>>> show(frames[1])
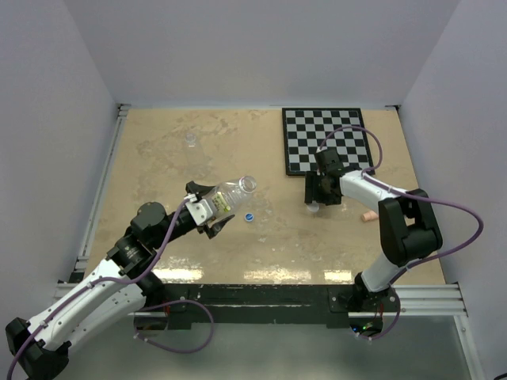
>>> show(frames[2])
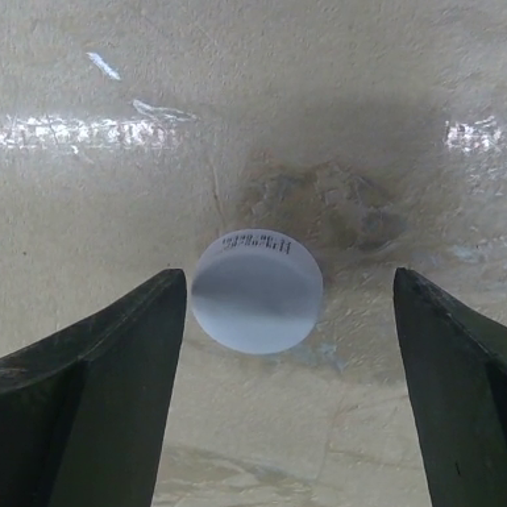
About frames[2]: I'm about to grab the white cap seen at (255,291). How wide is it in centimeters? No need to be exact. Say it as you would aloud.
four centimetres

